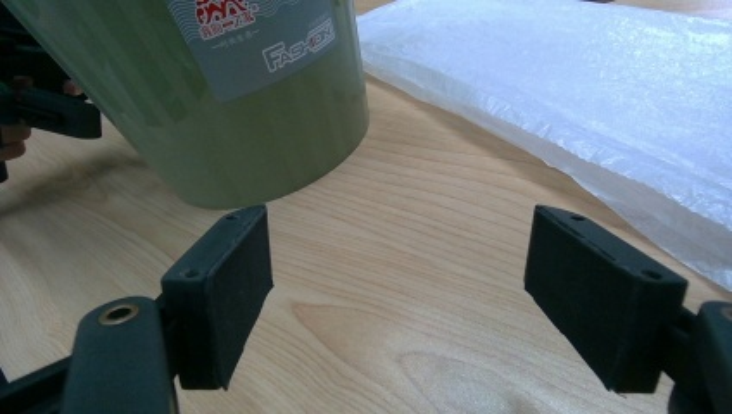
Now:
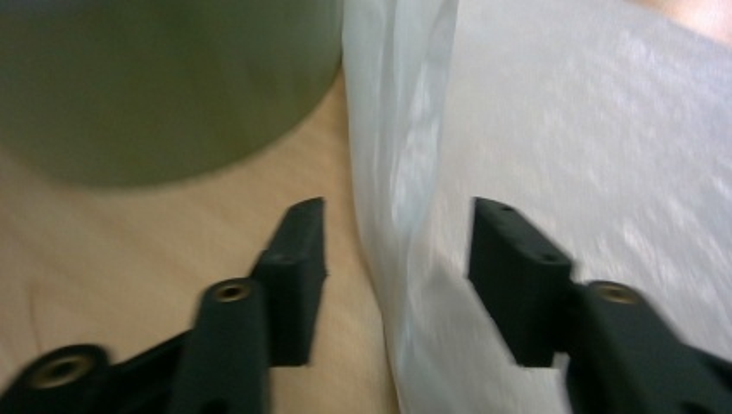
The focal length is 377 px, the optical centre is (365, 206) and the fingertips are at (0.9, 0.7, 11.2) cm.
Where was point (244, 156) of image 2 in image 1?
[318, 176]
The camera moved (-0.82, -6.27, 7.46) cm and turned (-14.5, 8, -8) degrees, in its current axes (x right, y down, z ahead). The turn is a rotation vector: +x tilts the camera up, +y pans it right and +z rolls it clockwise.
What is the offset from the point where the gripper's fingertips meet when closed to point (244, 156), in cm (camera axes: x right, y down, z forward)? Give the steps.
Same point in image 1: (318, 176)
Lens distortion: small
Without the rotation = (318, 176) rotated by (14.5, -8, 8) degrees = (271, 63)
Shift in y = 63 − 156 = -93 px
Pixels from centre = 63 − 206 = -143 px
Depth = (focal length × move down − pixels from centre × move ahead) ÷ shift = (377 × (-6.27) − (-143) × 7.46) ÷ (-93) = (-2363.79 − (-1066.78)) ÷ (-93) = -1297.01 ÷ (-93) = 13.9 cm
Right of the camera = (x − centre x) × depth ÷ focal length = (244 − 365) × 13.9 ÷ 377 = -4.5 cm
Down from the camera = (y − centre y) × depth ÷ focal length = (156 − 206) × 13.9 ÷ 377 = -1.8 cm
Offset = (right, down, depth) − fingertips = (-4.5, -1.8, 13.9) − (0.9, 0.7, 11.2) = (-5.4, -2.5, 2.7) cm
Is that point where the fingertips would close? no
